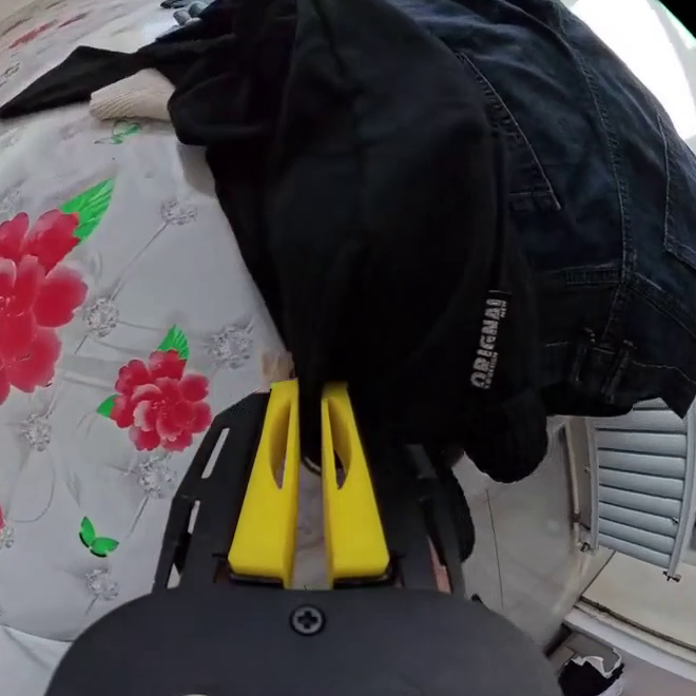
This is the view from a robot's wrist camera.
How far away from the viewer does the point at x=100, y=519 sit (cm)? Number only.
21.5
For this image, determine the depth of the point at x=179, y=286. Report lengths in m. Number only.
0.307
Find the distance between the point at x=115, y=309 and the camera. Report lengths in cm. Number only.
27.6
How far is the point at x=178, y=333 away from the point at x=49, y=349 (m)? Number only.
0.177
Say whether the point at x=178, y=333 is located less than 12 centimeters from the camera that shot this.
no
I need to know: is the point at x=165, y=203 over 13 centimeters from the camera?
yes
